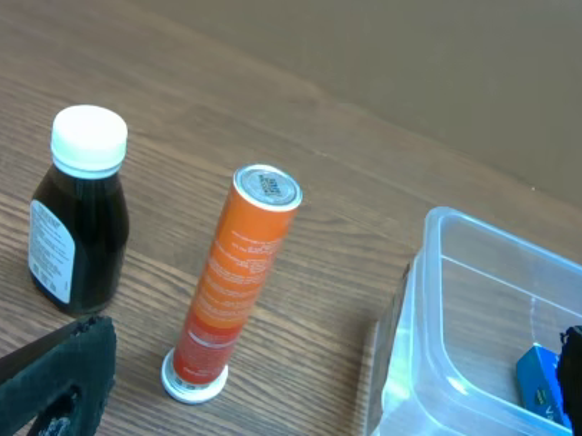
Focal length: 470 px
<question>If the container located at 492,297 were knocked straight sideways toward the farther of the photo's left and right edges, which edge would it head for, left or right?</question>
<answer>left</answer>
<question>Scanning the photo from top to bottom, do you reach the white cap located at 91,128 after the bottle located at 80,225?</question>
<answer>no</answer>
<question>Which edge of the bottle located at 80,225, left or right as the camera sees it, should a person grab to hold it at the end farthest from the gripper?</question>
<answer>left</answer>
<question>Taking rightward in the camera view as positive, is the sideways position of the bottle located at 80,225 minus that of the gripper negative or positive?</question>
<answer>negative</answer>
